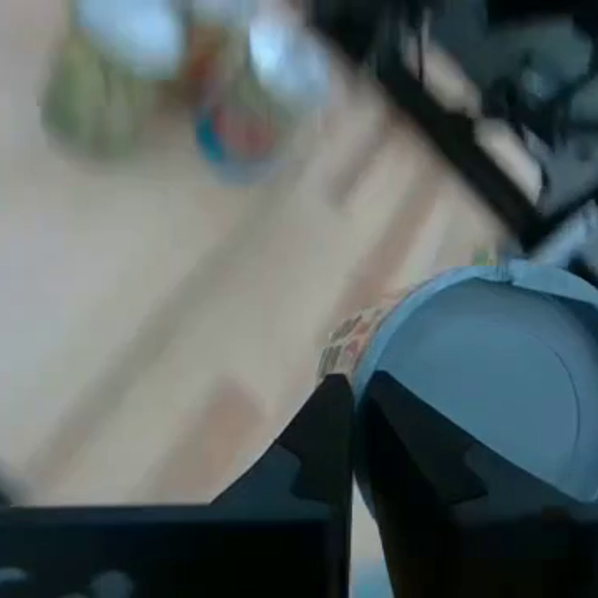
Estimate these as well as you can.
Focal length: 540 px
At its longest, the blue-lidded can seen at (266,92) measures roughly 12 cm.
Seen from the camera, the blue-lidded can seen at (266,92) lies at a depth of 36 cm.
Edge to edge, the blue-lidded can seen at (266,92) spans 7 cm.
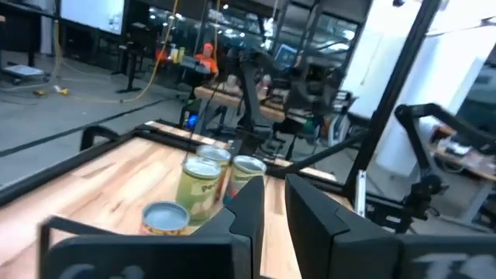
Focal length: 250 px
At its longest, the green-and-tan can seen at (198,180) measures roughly 11 cm.
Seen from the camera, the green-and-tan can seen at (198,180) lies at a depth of 40 cm.
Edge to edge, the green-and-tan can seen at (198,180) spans 6 cm.
